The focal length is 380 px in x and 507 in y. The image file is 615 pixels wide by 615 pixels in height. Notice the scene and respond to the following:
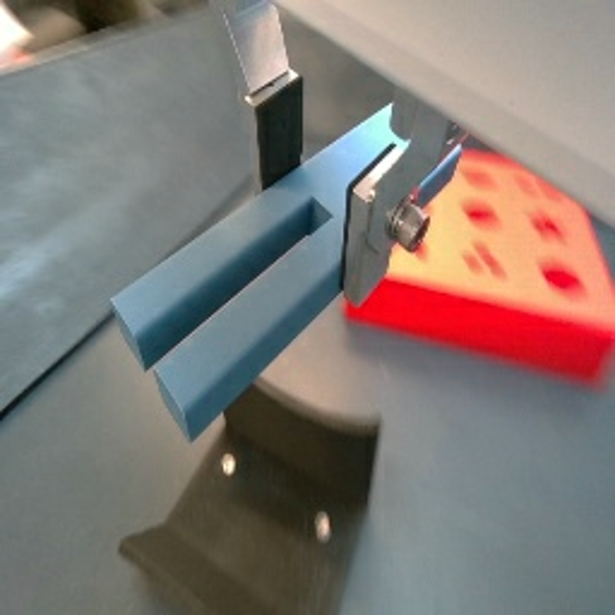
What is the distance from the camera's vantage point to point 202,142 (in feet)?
1.67

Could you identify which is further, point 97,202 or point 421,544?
point 97,202

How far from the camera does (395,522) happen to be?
0.26 m

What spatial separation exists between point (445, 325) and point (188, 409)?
295mm

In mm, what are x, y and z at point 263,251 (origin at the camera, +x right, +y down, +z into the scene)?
(-14, -15, 136)

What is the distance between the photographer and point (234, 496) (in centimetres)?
26.2

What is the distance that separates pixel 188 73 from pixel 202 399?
1.694 feet

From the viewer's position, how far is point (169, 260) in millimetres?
124

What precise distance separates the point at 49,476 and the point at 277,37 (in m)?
0.29

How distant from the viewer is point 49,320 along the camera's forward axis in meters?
0.34

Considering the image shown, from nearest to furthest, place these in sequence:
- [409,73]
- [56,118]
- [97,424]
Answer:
[409,73]
[97,424]
[56,118]

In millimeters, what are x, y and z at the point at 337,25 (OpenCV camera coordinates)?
(8, -46, 81)

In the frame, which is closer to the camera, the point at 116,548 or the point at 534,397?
the point at 116,548

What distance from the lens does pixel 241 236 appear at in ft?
0.43

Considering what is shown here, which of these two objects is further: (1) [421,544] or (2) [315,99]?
(2) [315,99]

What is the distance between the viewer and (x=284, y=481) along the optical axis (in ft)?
0.88

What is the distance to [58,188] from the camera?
37.6 centimetres

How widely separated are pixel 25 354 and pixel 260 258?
0.30 m

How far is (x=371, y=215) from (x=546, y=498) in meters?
0.25

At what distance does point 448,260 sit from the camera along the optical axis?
0.35 m

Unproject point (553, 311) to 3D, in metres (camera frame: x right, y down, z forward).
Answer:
(0.209, 0.002, 0.308)

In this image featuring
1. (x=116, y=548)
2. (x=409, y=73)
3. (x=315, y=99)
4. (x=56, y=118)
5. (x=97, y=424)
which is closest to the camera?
(x=409, y=73)

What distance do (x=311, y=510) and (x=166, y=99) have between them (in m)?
0.43
